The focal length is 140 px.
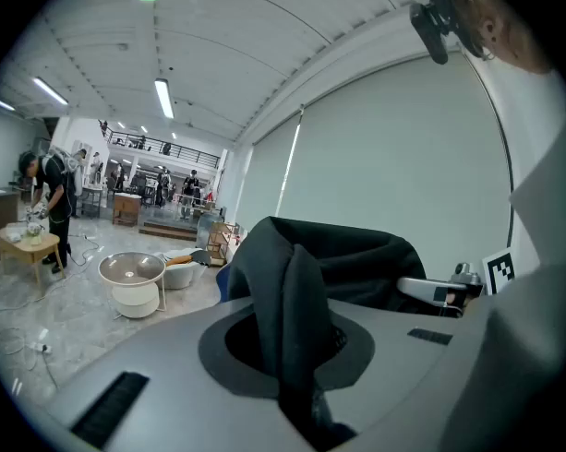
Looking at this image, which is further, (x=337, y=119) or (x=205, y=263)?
(x=205, y=263)

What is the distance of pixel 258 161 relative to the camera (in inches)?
94.58

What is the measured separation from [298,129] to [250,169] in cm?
147.9

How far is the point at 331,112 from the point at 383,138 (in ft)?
2.274

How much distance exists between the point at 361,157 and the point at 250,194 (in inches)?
76.10

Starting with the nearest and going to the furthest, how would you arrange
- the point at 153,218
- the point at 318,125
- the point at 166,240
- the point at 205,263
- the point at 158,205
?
1. the point at 318,125
2. the point at 205,263
3. the point at 166,240
4. the point at 153,218
5. the point at 158,205

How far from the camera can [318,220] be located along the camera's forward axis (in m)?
1.074

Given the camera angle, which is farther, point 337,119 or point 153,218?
point 153,218

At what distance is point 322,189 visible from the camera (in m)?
1.079

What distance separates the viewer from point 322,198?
42.08 inches

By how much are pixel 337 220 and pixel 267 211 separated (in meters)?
1.025

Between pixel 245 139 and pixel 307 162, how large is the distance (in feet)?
8.050

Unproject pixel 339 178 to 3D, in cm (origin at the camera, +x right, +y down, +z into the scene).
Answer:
(41.5, -34.9, 96.1)

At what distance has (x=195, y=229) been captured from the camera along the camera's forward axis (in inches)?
130.78

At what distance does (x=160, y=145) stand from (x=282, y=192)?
27.078 feet

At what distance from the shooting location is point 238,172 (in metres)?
2.890

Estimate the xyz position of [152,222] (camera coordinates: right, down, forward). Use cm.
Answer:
(-323.0, -7.7, 269.1)

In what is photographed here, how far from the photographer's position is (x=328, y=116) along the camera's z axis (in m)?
1.123

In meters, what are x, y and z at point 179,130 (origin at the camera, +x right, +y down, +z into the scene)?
(-2.619, -2.452, 2.622)

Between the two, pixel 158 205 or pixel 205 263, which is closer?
pixel 205 263

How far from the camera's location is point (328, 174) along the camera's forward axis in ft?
3.448

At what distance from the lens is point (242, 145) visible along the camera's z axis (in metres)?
2.990

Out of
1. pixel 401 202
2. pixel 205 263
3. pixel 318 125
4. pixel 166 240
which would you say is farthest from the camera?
pixel 166 240
